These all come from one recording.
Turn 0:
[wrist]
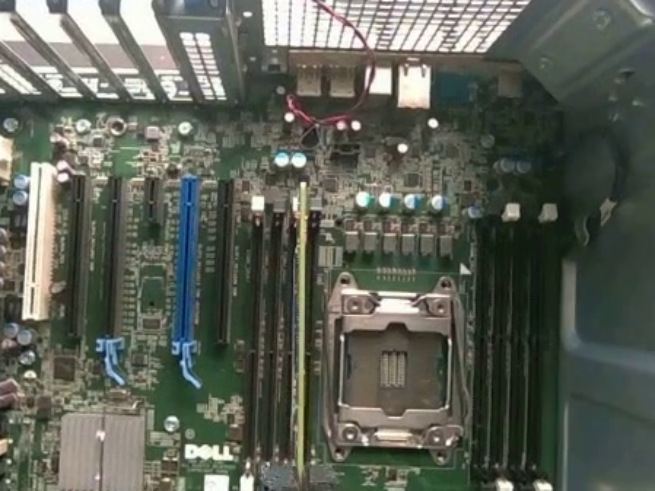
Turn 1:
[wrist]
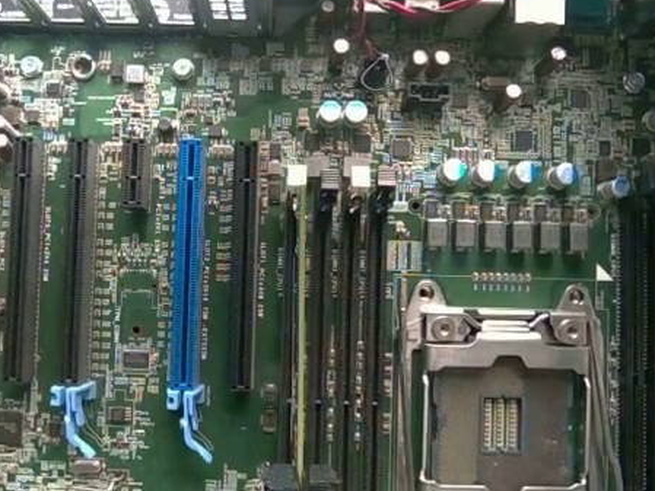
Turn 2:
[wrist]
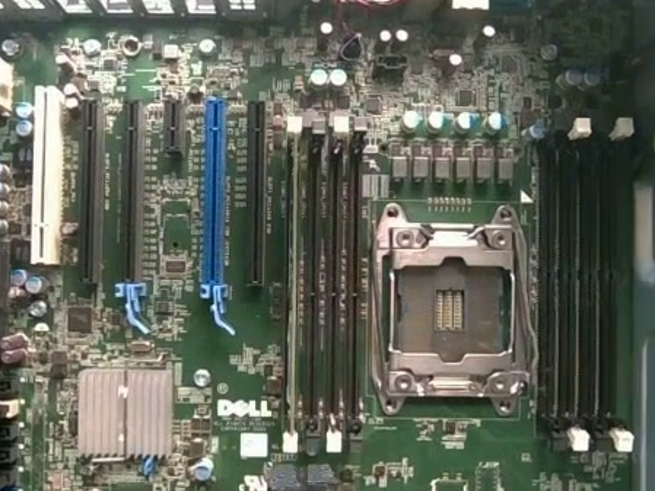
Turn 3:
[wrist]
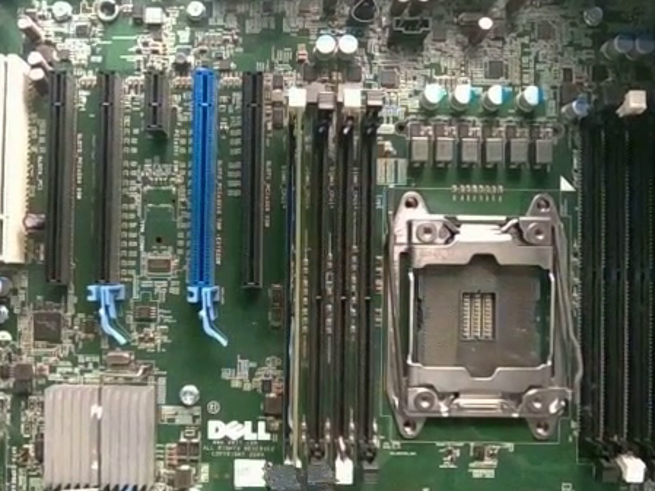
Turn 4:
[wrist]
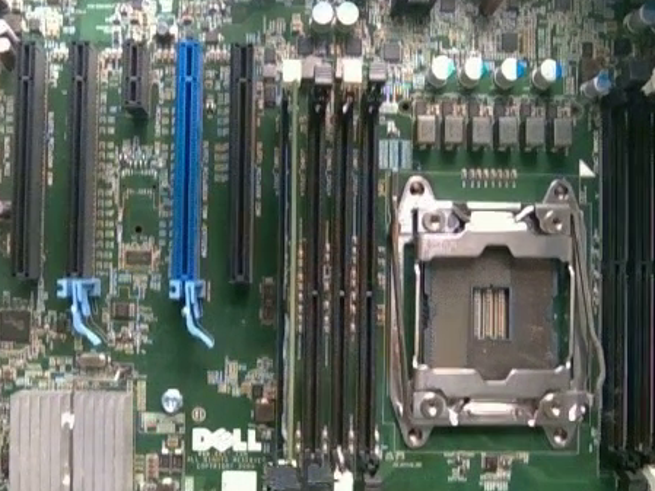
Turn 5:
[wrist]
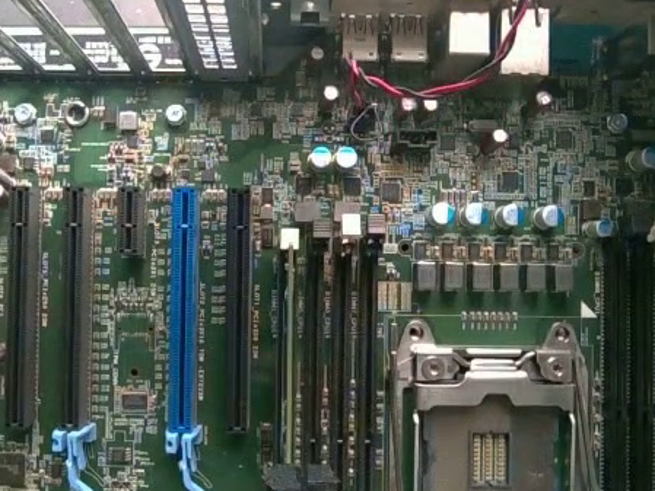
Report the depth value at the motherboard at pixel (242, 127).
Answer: 22.2 cm.
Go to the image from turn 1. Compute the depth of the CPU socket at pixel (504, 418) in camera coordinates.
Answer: 21.6 cm.
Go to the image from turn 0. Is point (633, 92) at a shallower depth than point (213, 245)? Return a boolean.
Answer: True
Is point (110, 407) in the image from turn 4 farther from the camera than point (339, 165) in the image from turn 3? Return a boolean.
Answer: False
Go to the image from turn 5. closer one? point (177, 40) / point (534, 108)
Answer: Point (177, 40).
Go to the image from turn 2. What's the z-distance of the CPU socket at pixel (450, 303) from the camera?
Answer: 28.8 cm.
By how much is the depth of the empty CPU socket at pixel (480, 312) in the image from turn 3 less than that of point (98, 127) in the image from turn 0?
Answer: 7.1 cm.
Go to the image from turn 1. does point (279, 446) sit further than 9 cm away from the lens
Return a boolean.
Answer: True
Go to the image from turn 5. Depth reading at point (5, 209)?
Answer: 21.0 cm.
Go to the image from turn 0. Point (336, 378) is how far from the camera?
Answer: 31.6 cm.
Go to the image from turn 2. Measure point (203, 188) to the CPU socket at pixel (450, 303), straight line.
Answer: 13.5 cm.
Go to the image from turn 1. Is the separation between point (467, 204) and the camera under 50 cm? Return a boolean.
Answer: True
